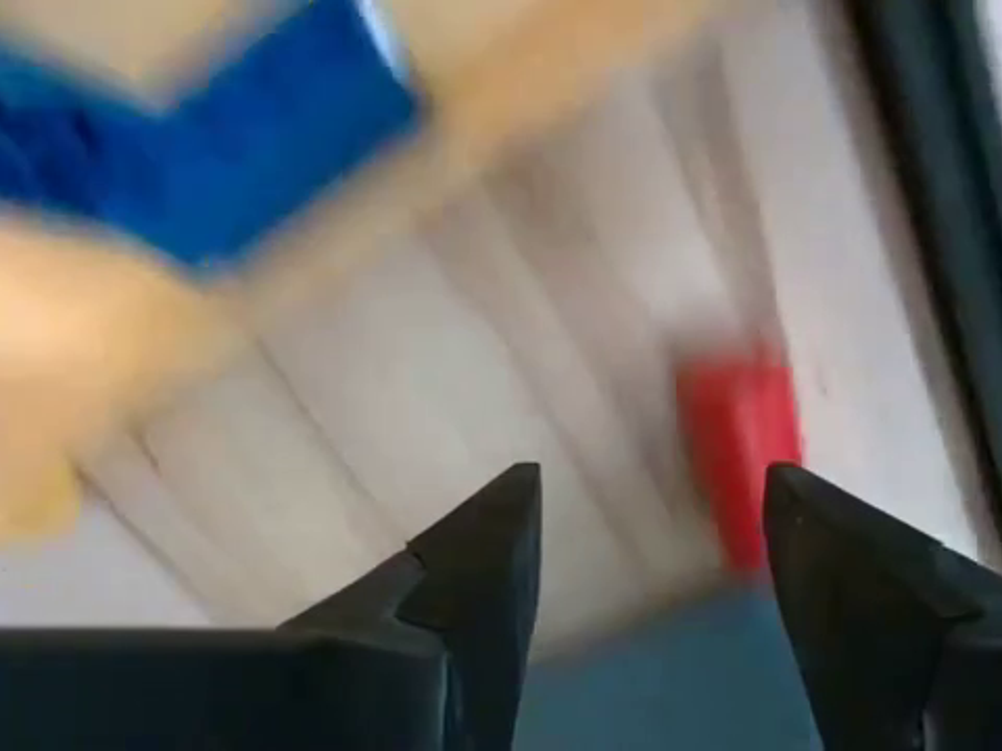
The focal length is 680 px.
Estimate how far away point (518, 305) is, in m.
0.19
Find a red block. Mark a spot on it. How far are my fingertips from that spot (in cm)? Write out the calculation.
Where the fingertips would meet: at (652, 494), depth ≈ 10.9 cm
Red block: at (737, 449), depth ≈ 20.1 cm
Forward = object depth - fingertip depth = 20.1 - 10.9 = 9.2 cm
Right of the fingertips ≈ 3.4 cm
Down from the fingertips ≈ 0.2 cm
Distance = √(forward² + right² + down²) = √(9.2² + 3.4² + 0.2²) = 9.8 cm
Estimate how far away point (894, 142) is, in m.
0.18
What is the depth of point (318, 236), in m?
0.17
